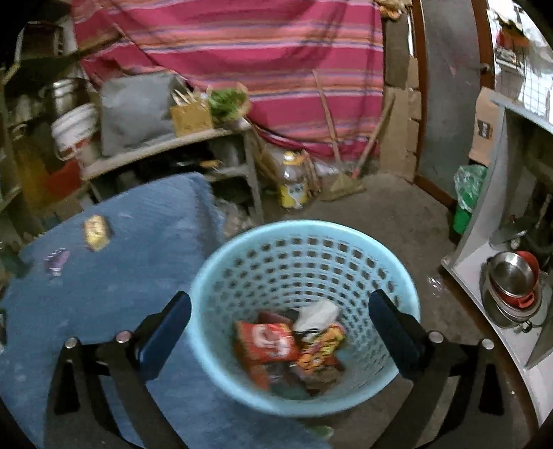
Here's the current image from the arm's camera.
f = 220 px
Query: what's the real distance pixel (291,284) to pixel (343,377)
Result: Just about 19.8 centimetres.
Query: Estimate the true distance between pixel (288,362) and pixel (277,61).
Result: It's about 130.2 centimetres.
Query: camera to pixel (277,61) distance pls
Result: The camera is 95.8 centimetres from pixel (277,61).
Query: Can you tell how far pixel (308,247) is from the camera?
Result: 32.4 centimetres, roughly.
